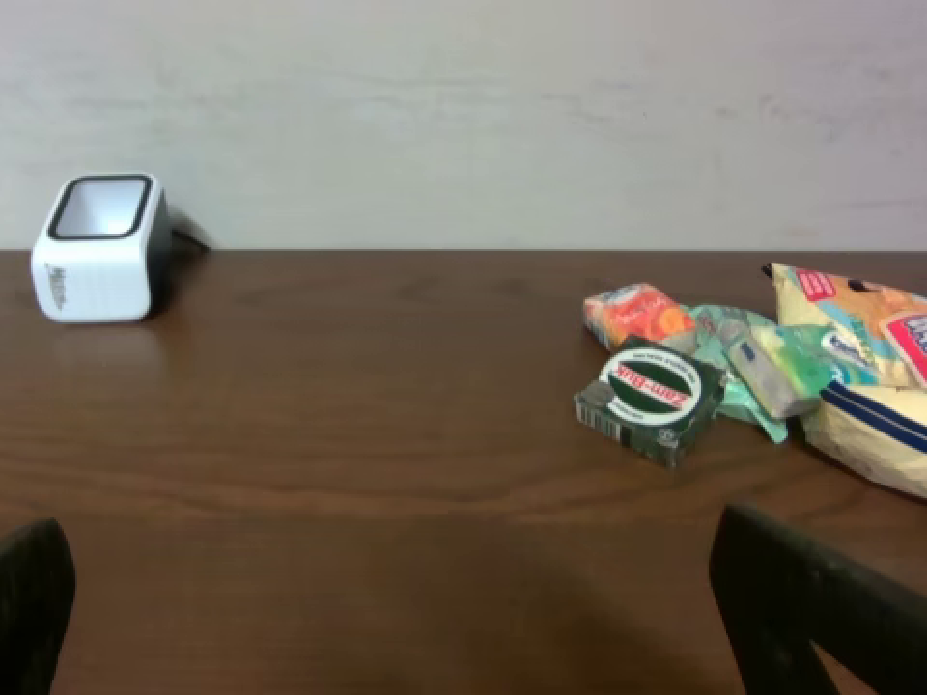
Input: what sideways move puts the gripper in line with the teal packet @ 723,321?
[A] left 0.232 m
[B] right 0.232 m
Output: B
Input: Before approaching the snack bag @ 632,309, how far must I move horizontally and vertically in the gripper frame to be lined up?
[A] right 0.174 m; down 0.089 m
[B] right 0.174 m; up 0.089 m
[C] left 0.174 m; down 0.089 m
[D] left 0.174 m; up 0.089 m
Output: A
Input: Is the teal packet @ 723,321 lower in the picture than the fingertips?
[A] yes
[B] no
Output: B
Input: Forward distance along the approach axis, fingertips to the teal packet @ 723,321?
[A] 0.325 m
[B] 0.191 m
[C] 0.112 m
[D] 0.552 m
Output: A
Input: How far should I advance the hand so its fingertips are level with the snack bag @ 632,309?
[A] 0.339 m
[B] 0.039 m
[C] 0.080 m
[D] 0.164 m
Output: A
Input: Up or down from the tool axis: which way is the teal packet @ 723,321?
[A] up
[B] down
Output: B
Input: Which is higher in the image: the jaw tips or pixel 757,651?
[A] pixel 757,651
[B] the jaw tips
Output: B
